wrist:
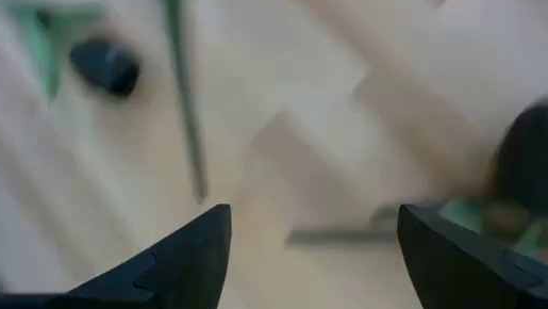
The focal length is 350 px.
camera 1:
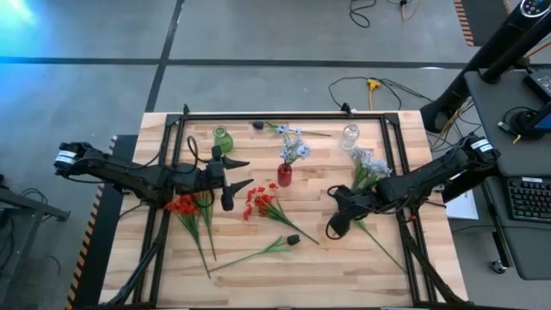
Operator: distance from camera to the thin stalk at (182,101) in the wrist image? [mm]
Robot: Roughly 211 millimetres.
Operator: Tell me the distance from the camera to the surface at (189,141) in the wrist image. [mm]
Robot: It's roughly 210 millimetres from the lens.
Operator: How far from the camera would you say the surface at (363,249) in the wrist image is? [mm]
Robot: Maybe 173 millimetres.
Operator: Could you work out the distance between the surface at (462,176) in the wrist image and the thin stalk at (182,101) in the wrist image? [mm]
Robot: Close to 158 millimetres.
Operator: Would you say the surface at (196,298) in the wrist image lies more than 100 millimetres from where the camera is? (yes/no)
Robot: No.
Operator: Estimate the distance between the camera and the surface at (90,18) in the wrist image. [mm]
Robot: Around 235 millimetres.
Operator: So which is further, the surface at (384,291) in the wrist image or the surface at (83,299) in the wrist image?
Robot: The surface at (384,291) in the wrist image is further away.
